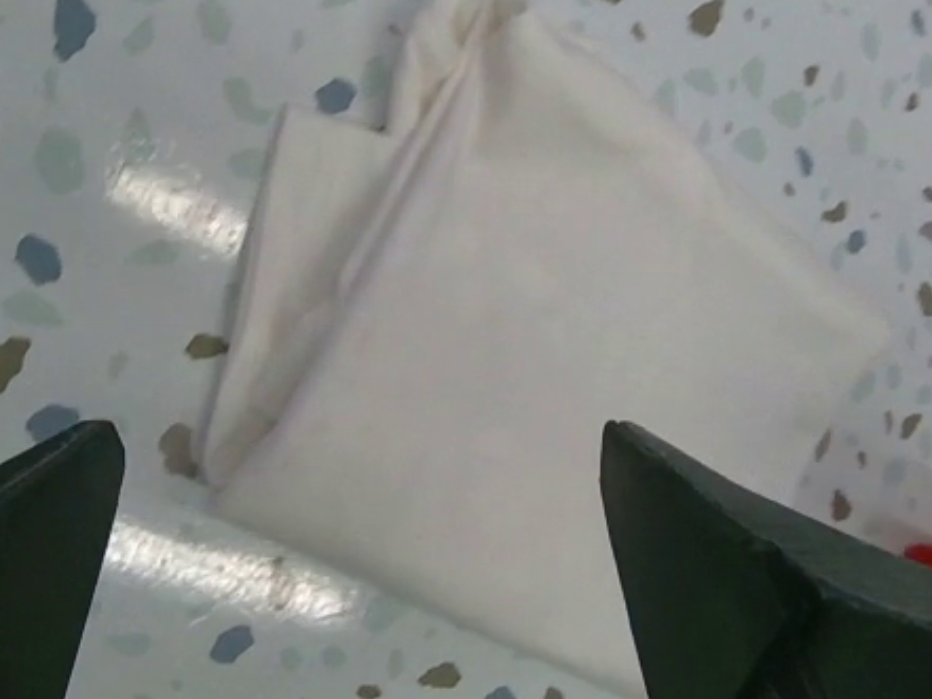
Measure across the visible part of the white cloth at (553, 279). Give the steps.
Actual span ~ 20.4 cm
Opposite edges: (376, 579), (654, 111)
Apparent span = sqrt((654 - 376)**2 + (579 - 111)**2) = 544 px
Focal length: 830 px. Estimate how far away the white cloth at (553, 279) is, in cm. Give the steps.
Distance from the camera = focal length * actual span / apparent span = 830 * 20.4 / 544 = 31.1 cm
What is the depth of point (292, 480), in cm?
26.2
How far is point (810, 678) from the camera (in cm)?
7.4
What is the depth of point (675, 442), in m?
0.353
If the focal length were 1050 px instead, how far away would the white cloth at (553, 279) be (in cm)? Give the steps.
Distance from the camera = focal length * actual span / apparent span = 1050 * 20.4 / 544 = 39.4 cm
